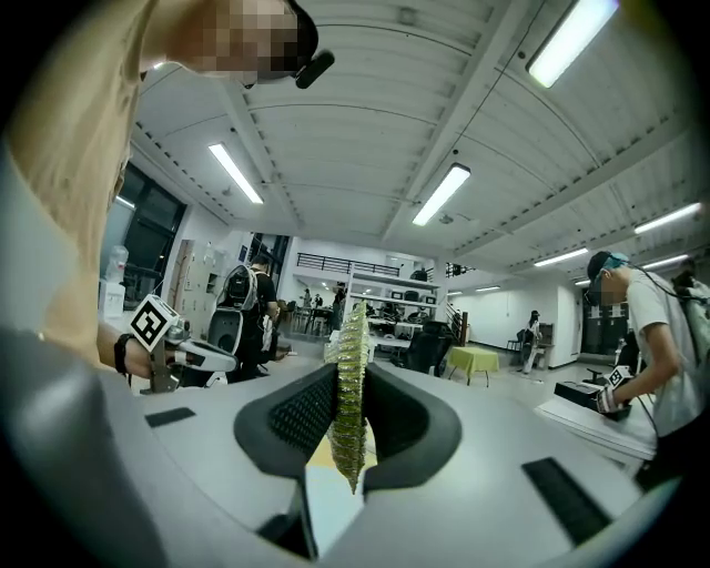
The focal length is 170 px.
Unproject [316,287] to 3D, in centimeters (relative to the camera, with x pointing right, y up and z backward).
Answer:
(-123.3, -21.1, -543.6)

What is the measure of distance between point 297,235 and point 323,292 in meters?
2.16

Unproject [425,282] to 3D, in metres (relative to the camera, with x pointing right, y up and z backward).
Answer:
(1.425, -0.016, -3.183)

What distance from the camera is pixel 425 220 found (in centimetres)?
223.0

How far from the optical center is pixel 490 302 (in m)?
4.49

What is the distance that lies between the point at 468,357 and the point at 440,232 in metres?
2.46

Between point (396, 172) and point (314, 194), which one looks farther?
point (314, 194)

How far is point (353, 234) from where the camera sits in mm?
3876

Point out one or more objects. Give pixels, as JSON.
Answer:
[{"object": "cloth", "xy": [351, 377]}]

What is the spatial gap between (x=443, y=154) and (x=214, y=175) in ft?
11.50

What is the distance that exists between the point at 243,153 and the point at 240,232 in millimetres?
3013

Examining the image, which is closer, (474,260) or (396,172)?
(396,172)

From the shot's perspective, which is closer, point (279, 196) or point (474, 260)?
point (279, 196)

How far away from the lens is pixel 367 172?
2010 mm

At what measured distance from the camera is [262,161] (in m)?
1.76

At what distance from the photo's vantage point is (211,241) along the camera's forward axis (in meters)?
3.16

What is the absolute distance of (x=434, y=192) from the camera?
167.5 cm

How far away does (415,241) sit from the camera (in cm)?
381.8
